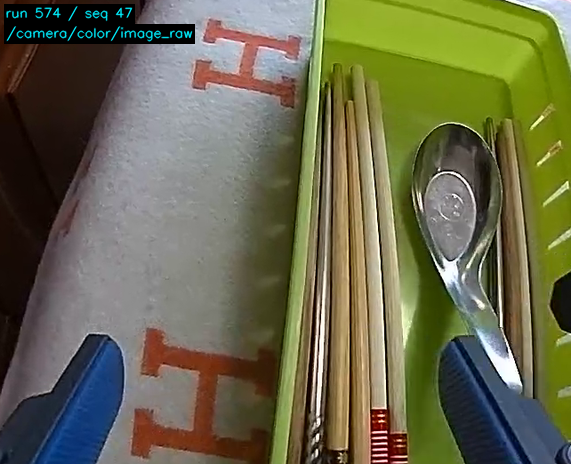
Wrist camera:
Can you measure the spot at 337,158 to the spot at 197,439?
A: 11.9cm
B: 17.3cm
A
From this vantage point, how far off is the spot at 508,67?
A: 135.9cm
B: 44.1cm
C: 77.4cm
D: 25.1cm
D
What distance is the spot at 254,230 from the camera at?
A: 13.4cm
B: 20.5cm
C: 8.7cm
B
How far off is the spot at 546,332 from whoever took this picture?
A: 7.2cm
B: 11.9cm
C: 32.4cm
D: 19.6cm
D
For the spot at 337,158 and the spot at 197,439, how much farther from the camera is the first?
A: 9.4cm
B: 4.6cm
B
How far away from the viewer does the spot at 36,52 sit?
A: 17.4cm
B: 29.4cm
B
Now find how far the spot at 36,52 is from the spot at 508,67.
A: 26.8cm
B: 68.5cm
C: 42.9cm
A
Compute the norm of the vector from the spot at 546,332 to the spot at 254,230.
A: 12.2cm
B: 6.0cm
A
